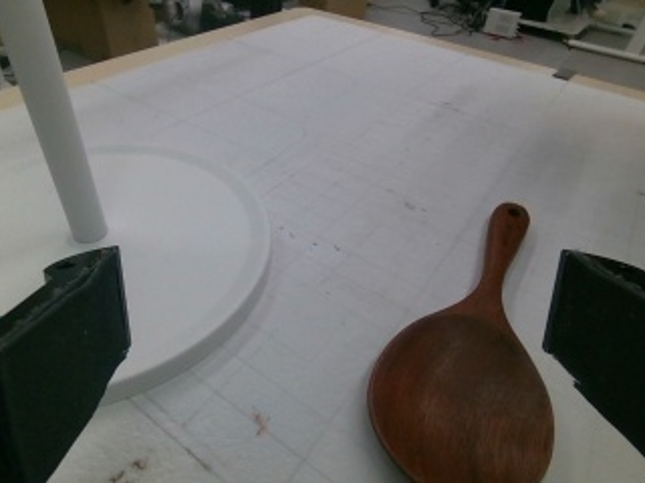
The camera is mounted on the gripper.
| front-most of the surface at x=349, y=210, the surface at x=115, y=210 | surface at x=115, y=210 |
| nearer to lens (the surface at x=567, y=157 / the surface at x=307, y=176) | surface at x=307, y=176 |
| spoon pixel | x=466, y=383 |
